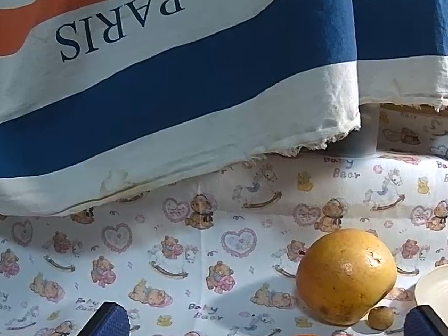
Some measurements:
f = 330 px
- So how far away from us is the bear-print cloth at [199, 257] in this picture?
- 33.7 centimetres
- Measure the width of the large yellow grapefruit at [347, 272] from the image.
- 8.5 centimetres
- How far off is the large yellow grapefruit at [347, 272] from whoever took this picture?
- 25.3 centimetres
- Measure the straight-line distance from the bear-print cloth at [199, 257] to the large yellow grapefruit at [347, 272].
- 15.8 centimetres
